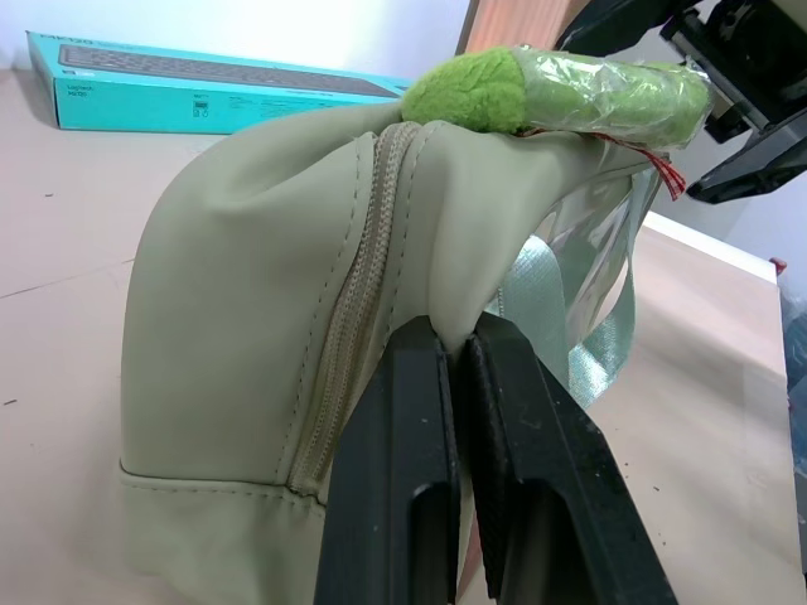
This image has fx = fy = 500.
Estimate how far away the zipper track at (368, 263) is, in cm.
10.6
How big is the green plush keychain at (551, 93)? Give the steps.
Physical size: about 6.9 cm
Edges: (418, 81), (708, 109)
Size in pixels = sqrt((708 - 418)^2 + (109 - 81)^2) = 291 px
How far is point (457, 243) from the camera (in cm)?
8.9
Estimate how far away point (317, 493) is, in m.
0.107
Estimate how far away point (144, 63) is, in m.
0.481
